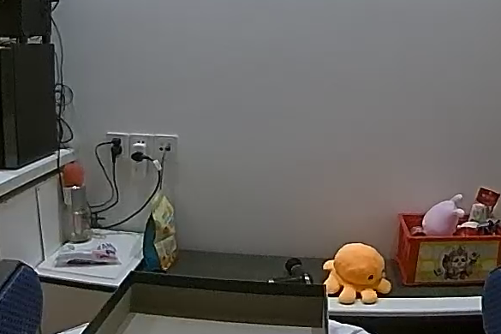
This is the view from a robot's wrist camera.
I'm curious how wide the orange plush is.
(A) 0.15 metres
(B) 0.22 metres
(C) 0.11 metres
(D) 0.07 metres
(A)
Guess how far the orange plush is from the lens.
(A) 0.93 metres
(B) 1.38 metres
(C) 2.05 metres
(B)
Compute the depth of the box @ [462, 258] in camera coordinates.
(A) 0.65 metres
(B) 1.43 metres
(B)
